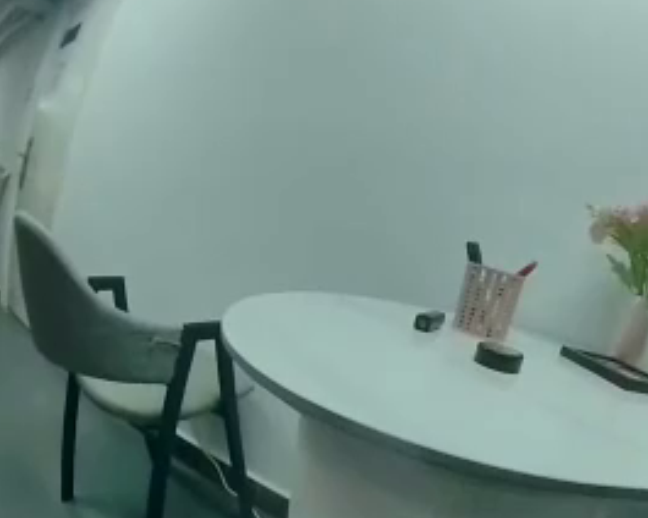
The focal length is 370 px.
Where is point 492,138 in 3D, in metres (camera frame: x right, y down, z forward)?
(0.347, -0.280, 0.755)

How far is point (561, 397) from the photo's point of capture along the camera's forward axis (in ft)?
0.84

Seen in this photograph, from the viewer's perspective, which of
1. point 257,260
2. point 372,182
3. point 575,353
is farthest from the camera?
point 257,260

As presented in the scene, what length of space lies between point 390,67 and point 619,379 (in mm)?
889

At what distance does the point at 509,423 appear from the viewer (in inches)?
7.51

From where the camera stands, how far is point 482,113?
2.539 ft

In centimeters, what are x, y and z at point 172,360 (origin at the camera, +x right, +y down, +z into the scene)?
(-31.3, 19.1, 75.8)

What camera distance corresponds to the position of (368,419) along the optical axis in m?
0.18

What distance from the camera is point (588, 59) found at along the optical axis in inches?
25.66

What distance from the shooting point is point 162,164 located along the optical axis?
1420mm

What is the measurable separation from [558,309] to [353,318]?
0.47 meters

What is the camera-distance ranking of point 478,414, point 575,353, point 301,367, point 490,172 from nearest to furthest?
point 478,414
point 301,367
point 575,353
point 490,172

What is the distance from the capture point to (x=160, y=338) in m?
0.74

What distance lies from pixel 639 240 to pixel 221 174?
113.3cm

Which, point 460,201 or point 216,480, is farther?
point 216,480

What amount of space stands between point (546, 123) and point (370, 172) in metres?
0.42

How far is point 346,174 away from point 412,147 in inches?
7.06

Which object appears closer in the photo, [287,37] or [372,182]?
[372,182]

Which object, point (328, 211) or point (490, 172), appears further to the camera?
point (328, 211)

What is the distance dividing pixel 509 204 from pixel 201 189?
3.120ft

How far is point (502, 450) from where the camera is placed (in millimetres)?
155

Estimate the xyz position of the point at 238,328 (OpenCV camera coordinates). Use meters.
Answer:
(-0.071, 0.055, 0.312)

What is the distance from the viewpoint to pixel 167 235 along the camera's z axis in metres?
1.36
